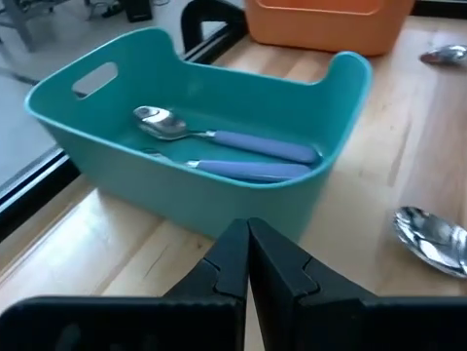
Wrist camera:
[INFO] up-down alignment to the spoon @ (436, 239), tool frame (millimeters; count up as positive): -37
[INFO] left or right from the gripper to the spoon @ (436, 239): right
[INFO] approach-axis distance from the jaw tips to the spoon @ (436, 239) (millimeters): 59
